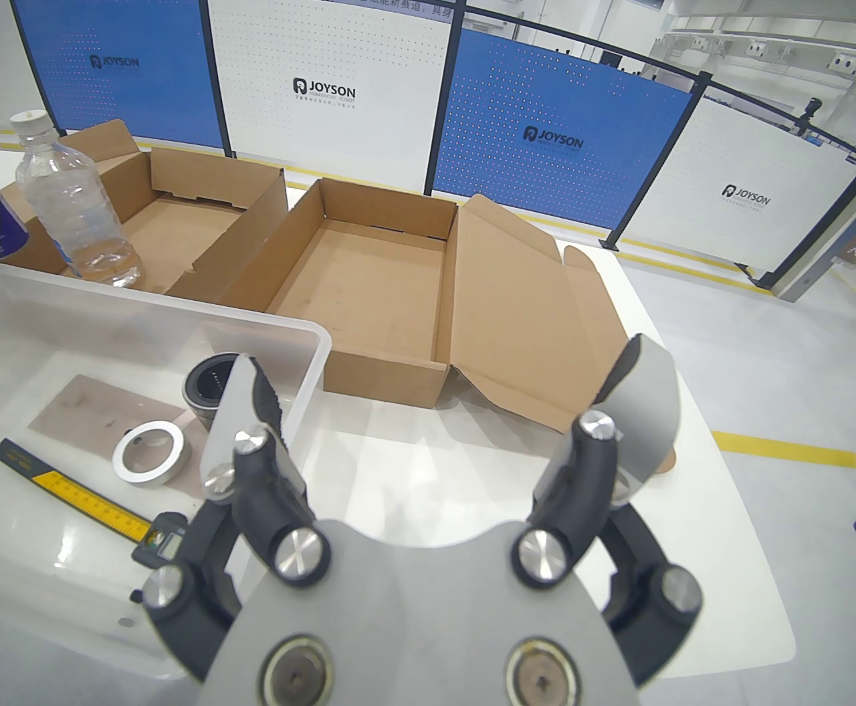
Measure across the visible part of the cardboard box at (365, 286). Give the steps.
Physical span: about 52.9 cm
Endpoints: (201, 258), (623, 330)
Span in the image = sqrt((623 - 201)^2 + (330 - 258)^2) = 428 px
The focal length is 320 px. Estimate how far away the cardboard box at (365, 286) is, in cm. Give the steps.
Distance from the camera = focal length * physical span / span in the image = 320 * 52.9 / 428 = 39.6 cm
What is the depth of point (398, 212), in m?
0.50
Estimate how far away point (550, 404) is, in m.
0.30
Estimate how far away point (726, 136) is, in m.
1.82
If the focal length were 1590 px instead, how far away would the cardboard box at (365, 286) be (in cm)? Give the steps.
Distance from the camera = focal length * physical span / span in the image = 1590 * 52.9 / 428 = 196.5 cm
